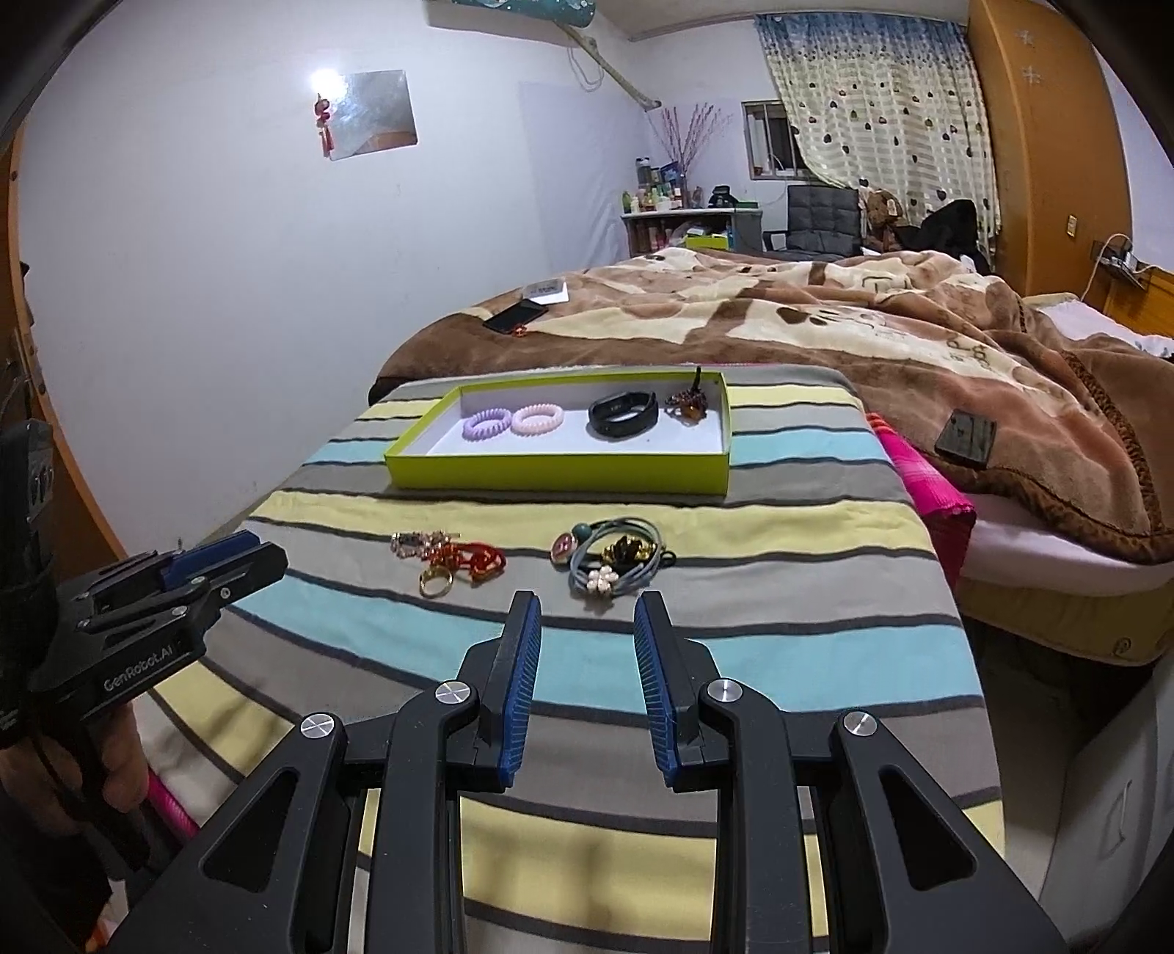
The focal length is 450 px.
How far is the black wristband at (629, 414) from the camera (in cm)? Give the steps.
Real size: about 6.0 cm
Opposite edges: (591, 424), (658, 407)
Size in the image = sqrt((658 - 591)^2 + (424 - 407)^2) = 69 px
Distance = focal length * real size / size in the image = 450 * 6.0 / 69 = 39.1 cm
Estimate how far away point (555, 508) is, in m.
0.313
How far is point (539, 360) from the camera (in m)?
0.779
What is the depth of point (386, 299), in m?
1.507
